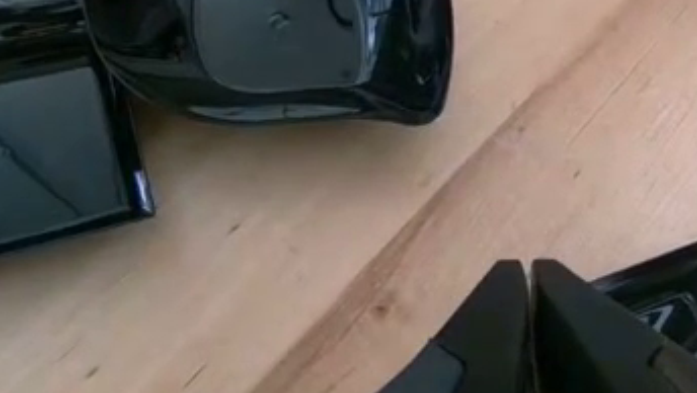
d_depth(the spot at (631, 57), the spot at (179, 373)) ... 35 millimeters
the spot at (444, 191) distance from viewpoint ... 167 millimeters
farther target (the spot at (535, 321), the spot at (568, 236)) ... the spot at (568, 236)
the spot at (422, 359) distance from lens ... 71 millimeters
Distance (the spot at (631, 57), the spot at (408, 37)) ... 72 millimeters
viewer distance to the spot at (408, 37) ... 164 millimeters
